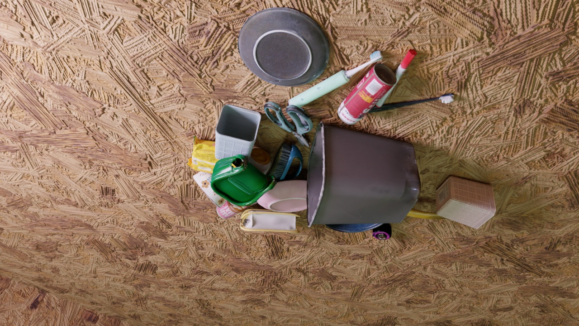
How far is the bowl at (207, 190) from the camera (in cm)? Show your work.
Opposite edges: (197, 172), (222, 205)
True size ≈ 11.1 cm
Size in the image = √((222 - 197)² + (205 - 172)²) = 41 px
Focal length ≈ 420 px
Depth = focal length · true size / size in the image = 420 · 11.1 / 41 = 113.7 cm
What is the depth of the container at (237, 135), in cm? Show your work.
Opposite edges: (229, 104), (229, 157)
True size ≈ 12.2 cm
Size in the image = 157 - 104 = 53 px
Depth = focal length · true size / size in the image = 420 · 12.2 / 53 = 96.7 cm
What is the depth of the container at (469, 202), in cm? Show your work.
Opposite edges: (436, 203), (495, 203)
True size ≈ 14.7 cm
Size in the image = 495 - 436 = 59 px
Depth = focal length · true size / size in the image = 420 · 14.7 / 59 = 104.6 cm
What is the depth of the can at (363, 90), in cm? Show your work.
Opposite edges: (390, 68), (342, 120)
True size ≈ 14.1 cm
Size in the image = √((390 - 342)² + (120 - 68)²) = 71 px
Depth = focal length · true size / size in the image = 420 · 14.1 / 71 = 83.4 cm
